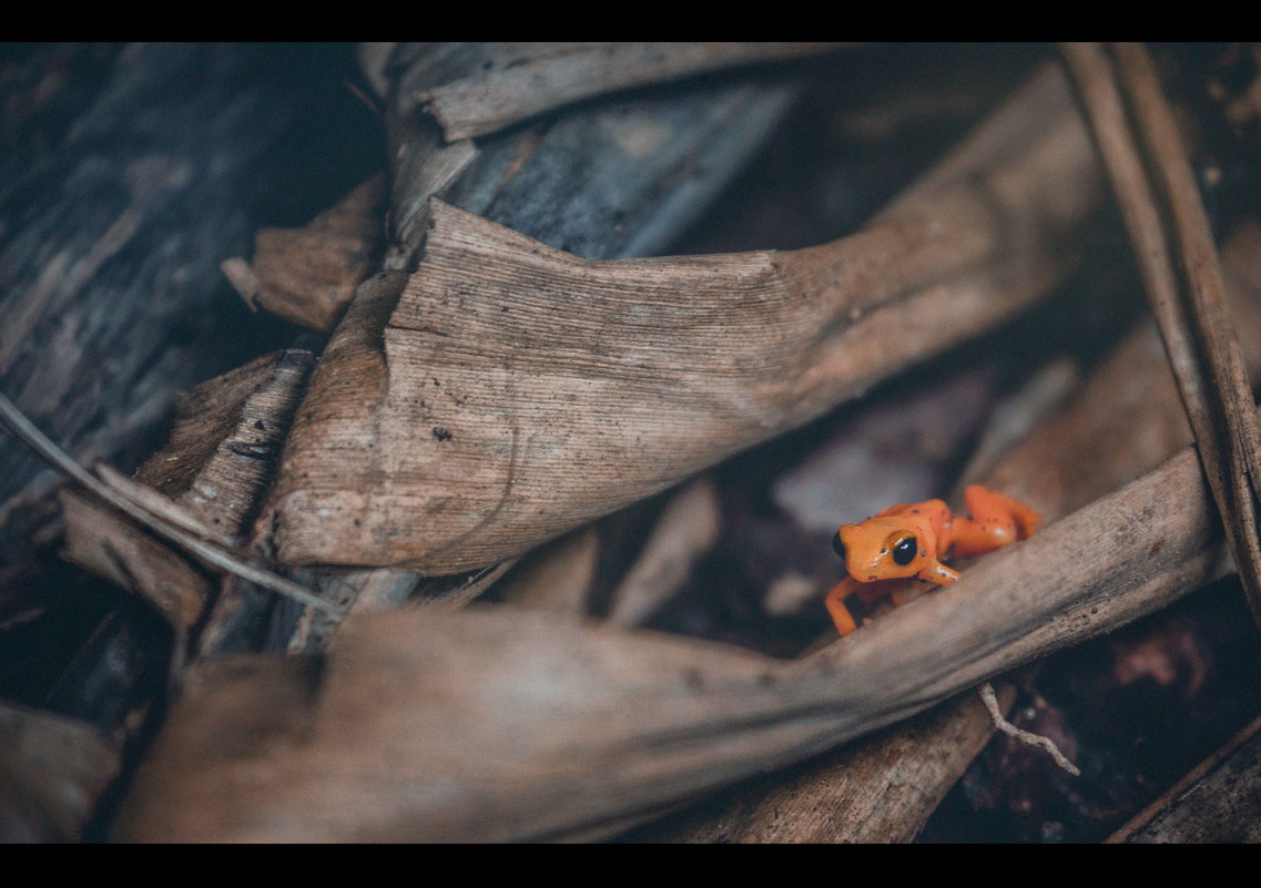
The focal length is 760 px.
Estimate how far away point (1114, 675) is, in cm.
9.0
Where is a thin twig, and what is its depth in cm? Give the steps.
Location: (1024, 733)
Endpoints: (980, 690), (1079, 776)
Span in the image = √((1079 − 980)² + (776 − 690)²) = 131 px
True span ≈ 1.3 cm
Depth = focal length × true span ÷ span in the image = 760 × 1.3 ÷ 131 = 7.5 cm
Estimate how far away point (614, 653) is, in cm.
6.2
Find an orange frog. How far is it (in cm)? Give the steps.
Location: (922, 545)
Endpoints: (829, 593), (1023, 504)
Span in the image = √((1023 − 829)² + (593 − 504)²) = 213 px
True span ≈ 2.3 cm
Depth = focal length × true span ÷ span in the image = 760 × 2.3 ÷ 213 = 8.2 cm
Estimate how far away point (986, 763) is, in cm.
8.8
